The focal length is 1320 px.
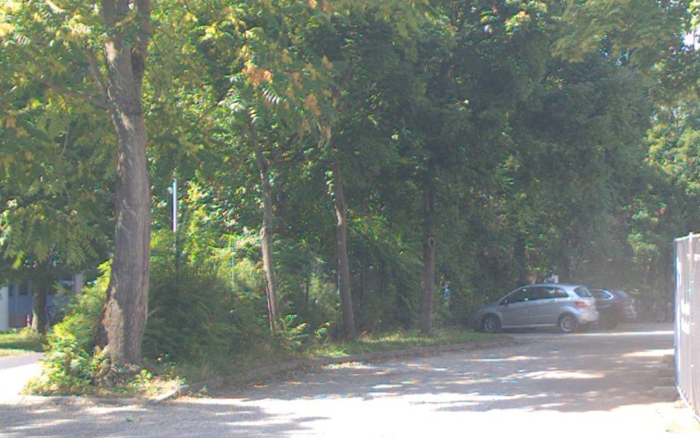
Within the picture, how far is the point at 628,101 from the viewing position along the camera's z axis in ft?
104

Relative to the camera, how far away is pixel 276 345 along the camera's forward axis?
23.3 meters

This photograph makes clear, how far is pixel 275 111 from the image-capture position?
17656 millimetres

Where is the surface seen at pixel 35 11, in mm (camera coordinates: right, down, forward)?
(-3928, -2473, 17288)

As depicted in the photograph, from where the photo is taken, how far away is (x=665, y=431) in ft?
44.9

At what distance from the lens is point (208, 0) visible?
2092cm

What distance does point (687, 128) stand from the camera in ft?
220

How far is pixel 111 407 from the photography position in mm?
16588

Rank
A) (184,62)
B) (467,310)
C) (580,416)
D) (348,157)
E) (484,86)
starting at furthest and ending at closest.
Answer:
(467,310)
(484,86)
(348,157)
(184,62)
(580,416)

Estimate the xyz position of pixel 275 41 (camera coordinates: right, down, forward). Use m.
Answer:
(-1.10, -2.51, 20.07)

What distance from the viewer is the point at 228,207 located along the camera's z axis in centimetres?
2766

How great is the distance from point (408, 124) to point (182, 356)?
933 centimetres

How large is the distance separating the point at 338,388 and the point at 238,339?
398cm

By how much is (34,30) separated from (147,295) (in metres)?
3.54

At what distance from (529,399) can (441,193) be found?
1306cm

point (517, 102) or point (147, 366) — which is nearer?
point (147, 366)

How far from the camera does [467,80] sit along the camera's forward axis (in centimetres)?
3335

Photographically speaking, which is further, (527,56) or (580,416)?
(527,56)

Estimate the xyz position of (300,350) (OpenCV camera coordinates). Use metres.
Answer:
(-0.93, 2.36, 24.94)

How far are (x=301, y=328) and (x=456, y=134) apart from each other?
395 inches

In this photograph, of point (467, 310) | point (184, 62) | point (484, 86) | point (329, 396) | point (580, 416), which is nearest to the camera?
point (580, 416)

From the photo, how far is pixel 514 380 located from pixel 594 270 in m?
42.0

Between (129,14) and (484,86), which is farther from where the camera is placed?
(484,86)
